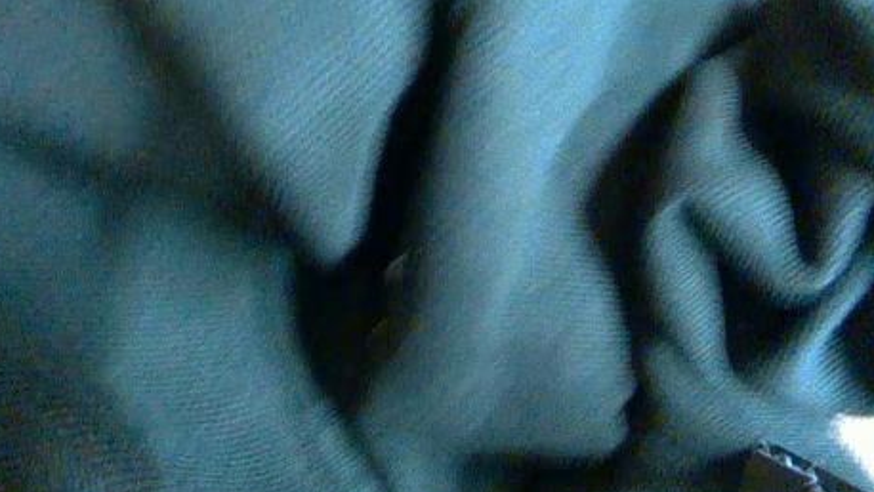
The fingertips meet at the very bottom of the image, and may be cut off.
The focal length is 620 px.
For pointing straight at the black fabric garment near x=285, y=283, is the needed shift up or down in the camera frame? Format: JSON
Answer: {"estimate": "up"}
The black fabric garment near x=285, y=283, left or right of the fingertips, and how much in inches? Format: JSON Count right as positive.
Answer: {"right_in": -1.0}
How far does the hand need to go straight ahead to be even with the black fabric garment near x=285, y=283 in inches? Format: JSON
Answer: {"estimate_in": 0.5}
